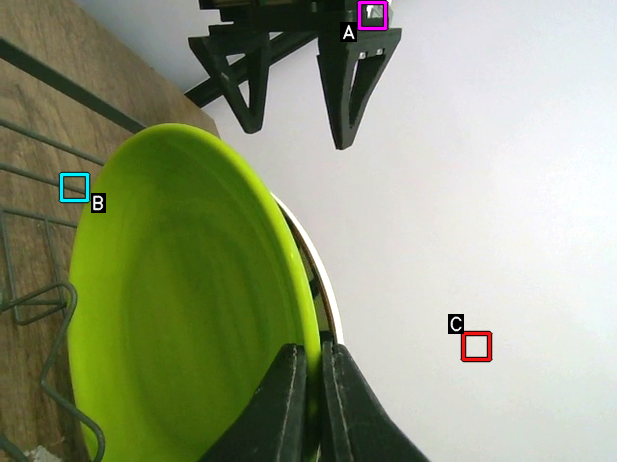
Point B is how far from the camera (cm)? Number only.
31.3
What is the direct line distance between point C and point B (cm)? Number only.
54.6
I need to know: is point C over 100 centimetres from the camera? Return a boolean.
false
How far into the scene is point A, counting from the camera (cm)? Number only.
27.0
